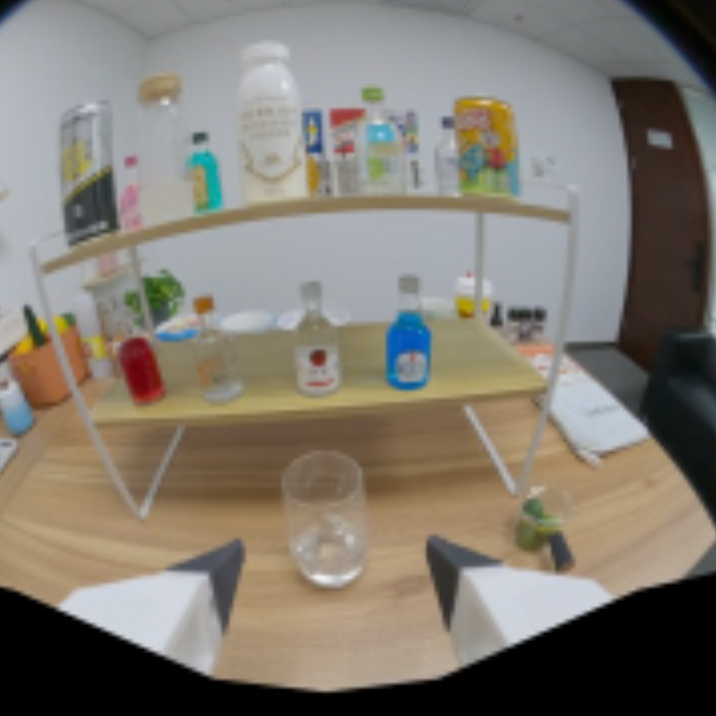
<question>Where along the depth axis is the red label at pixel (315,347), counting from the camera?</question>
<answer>0.291 m</answer>
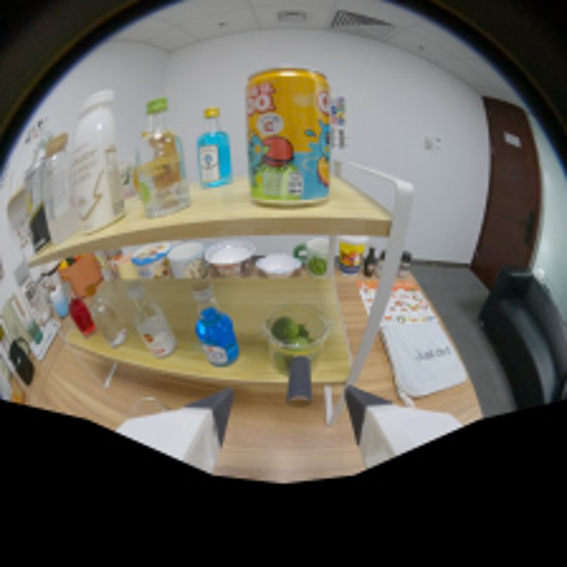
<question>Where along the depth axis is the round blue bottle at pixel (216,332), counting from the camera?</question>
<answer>0.204 m</answer>
